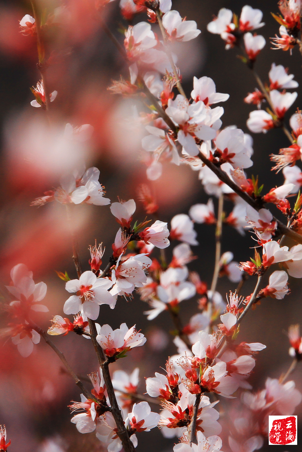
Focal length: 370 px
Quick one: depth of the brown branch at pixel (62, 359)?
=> Around 16.0 cm.
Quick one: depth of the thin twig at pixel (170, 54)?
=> Around 18.6 cm.
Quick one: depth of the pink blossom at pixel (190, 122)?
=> Around 16.3 cm.
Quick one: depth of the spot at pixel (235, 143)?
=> Around 18.1 cm.
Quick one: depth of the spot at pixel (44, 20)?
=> Around 16.2 cm.
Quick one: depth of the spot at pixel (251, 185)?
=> Around 18.1 cm.
